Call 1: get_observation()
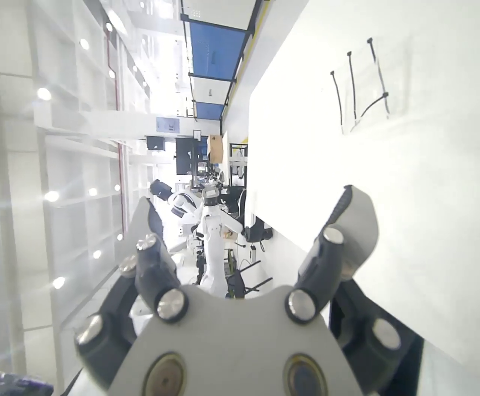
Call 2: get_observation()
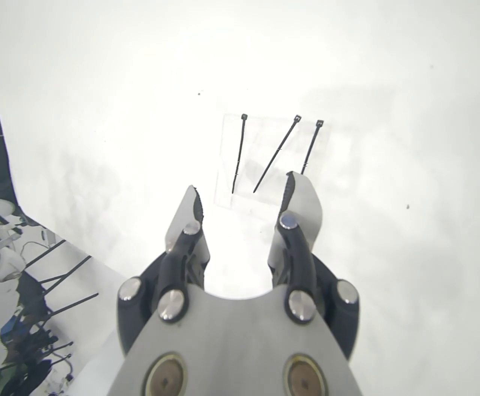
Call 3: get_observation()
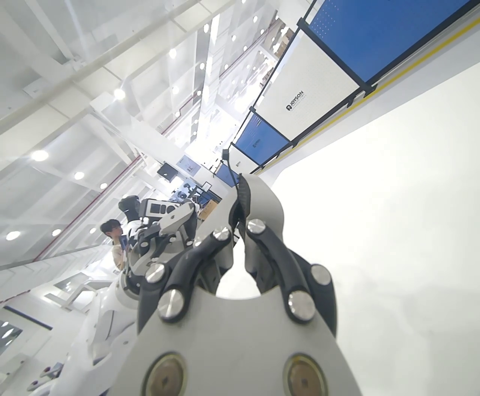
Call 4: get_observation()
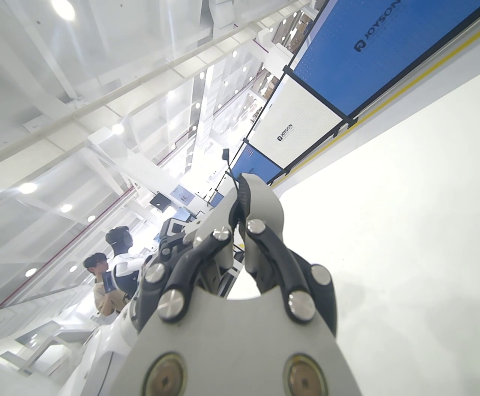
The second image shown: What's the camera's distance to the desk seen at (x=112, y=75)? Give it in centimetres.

24.2 cm.

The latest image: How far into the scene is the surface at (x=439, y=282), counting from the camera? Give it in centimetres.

15.6 cm.

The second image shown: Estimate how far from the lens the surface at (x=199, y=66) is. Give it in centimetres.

19.2 cm.

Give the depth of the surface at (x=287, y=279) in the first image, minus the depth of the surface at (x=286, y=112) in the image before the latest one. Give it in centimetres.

-83.5 cm.

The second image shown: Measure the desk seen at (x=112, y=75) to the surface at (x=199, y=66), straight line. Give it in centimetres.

15.2 cm.

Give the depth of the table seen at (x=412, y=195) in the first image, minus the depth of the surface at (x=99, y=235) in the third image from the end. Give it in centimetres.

-14.7 cm.

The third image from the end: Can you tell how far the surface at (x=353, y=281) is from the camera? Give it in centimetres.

18.6 cm.

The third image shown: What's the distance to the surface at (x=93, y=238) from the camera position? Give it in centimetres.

752.4 cm.

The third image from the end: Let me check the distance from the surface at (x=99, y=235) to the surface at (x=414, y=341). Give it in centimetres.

52.0 cm.

